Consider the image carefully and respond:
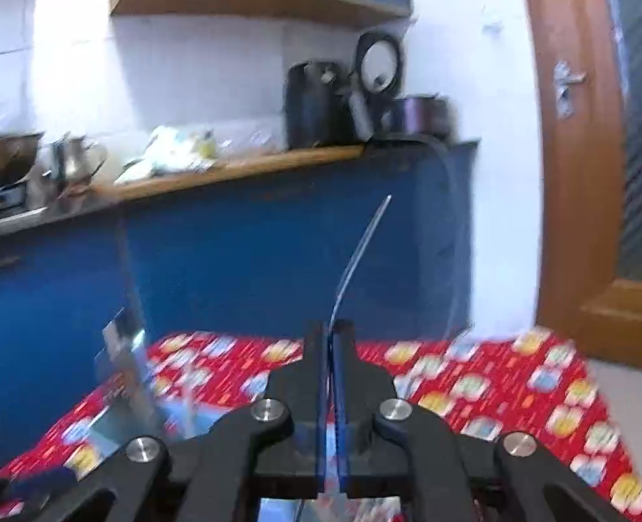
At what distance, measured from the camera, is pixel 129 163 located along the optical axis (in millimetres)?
1002

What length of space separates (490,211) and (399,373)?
1183 millimetres

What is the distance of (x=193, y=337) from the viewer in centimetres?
56.9

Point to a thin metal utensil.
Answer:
(355, 262)

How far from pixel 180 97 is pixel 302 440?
1292 millimetres

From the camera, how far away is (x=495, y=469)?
2.54 inches

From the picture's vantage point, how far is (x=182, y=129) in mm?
1184

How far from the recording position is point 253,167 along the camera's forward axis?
78.1cm

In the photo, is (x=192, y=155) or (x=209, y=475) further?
(x=192, y=155)

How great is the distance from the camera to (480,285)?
1.555 m

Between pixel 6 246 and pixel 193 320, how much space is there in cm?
40.1

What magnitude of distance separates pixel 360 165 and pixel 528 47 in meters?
0.785

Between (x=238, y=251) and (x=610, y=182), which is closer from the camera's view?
(x=238, y=251)

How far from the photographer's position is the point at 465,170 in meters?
1.403

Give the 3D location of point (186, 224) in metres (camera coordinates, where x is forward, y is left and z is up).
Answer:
(0.739, 0.258, 0.066)

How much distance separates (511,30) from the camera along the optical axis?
1133 mm

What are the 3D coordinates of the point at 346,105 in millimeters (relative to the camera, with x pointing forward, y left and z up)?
(1173, -80, 477)

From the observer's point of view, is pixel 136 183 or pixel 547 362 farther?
pixel 136 183
